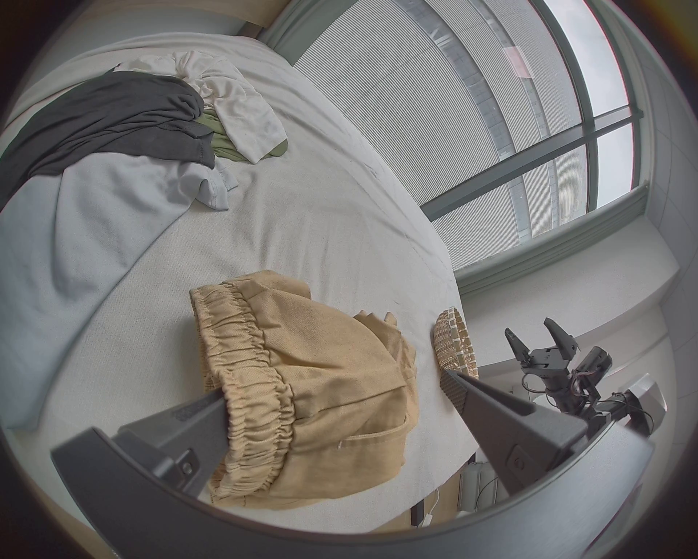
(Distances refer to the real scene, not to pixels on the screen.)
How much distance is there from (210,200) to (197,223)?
31 mm

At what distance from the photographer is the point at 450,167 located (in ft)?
3.603

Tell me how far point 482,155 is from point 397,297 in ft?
4.354

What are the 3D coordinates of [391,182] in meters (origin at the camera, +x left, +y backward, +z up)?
(-0.217, -0.873, 0.487)

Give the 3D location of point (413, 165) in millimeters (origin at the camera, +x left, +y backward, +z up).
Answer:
(-443, -1129, 781)

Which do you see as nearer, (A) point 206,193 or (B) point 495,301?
(A) point 206,193

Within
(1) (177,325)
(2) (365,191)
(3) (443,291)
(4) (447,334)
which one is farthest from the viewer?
(3) (443,291)

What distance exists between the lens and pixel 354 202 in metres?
0.451

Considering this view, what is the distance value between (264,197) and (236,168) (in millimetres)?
66

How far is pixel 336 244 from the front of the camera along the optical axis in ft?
1.109

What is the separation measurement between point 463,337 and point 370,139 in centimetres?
120.1

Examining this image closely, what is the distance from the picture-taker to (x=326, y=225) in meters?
0.337

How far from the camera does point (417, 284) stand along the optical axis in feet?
1.861

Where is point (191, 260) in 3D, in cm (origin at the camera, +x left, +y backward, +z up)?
(15.9, -15.6, 2.0)

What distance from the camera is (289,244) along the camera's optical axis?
25.9 cm

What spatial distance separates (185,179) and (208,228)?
0.061m

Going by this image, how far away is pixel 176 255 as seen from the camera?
0.145m

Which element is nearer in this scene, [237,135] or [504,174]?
[237,135]

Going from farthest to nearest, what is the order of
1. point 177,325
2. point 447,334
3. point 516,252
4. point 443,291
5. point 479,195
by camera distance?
point 516,252, point 479,195, point 443,291, point 447,334, point 177,325

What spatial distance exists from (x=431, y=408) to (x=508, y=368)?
1922mm

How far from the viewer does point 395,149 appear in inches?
41.43

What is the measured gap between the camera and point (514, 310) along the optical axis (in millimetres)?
1440

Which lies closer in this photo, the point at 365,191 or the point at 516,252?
the point at 365,191
